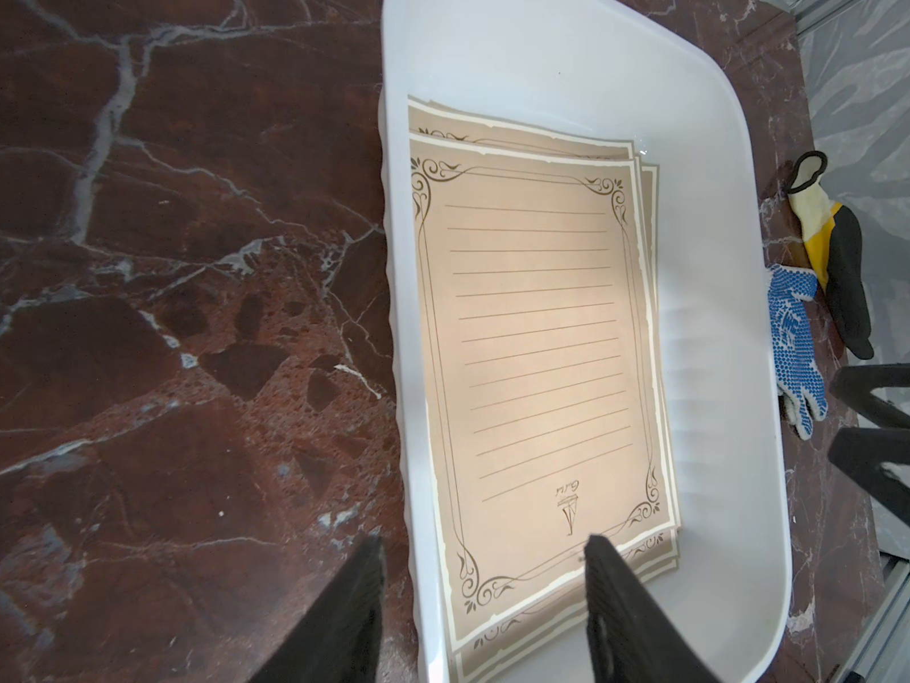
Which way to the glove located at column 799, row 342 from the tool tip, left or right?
To center on the glove located at column 799, row 342, the arm must translate right.
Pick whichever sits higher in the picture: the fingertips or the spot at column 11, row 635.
In the picture, the fingertips appear higher than the spot at column 11, row 635.
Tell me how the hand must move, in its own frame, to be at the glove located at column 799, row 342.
Measured from the fingertips in the gripper frame, the glove located at column 799, row 342 lies 12.8 inches right, 3.6 inches down and 11.3 inches forward.
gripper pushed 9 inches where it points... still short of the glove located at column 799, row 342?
Yes
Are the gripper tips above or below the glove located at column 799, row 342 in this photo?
In the photo, the gripper tips are below the glove located at column 799, row 342.
